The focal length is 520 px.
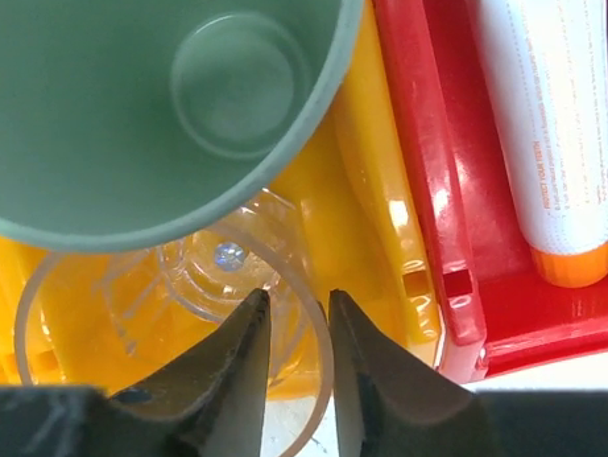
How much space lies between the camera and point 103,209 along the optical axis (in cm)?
10.3

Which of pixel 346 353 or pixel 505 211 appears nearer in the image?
pixel 346 353

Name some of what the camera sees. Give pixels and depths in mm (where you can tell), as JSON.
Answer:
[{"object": "mint-green cup", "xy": [116, 65], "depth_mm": 151}, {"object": "red bin", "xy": [460, 276], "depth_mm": 133}, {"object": "clear glass", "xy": [172, 315]}]

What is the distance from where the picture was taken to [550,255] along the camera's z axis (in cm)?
18.0

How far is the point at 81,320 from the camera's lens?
16.3 cm

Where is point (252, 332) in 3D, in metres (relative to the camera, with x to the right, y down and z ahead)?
(-0.011, 0.022, 0.106)

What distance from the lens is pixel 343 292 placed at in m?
0.137

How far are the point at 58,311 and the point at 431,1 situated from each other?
0.160 m

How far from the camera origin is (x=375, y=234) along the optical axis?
0.513 ft

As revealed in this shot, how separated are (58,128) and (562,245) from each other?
0.515ft

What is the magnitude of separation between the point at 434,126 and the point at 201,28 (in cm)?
10.4

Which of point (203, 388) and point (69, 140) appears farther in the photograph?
point (69, 140)

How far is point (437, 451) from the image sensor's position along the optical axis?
1.73 inches

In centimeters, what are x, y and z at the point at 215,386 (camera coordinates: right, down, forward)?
(-1.4, 2.4, 7.8)

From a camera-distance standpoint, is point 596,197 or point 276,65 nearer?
point 596,197

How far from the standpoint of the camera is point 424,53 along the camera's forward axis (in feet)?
0.405

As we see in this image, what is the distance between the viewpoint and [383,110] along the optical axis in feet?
0.430

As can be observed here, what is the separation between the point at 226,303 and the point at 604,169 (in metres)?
0.146
